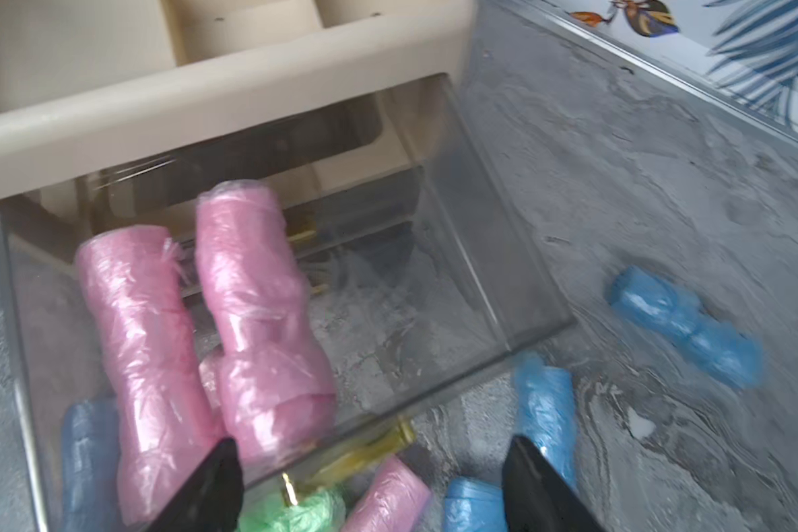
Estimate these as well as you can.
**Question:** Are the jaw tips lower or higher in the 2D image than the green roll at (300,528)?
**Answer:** Higher.

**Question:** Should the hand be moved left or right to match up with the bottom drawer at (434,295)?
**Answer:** Right.

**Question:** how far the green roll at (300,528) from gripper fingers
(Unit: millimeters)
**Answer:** 245 mm.

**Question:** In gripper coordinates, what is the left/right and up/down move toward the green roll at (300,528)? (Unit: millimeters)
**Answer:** 51 mm left / 213 mm down.

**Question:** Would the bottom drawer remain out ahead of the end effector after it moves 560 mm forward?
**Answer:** No.

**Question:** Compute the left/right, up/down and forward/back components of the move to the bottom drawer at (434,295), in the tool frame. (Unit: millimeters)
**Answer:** 46 mm right / 146 mm down / 250 mm forward.

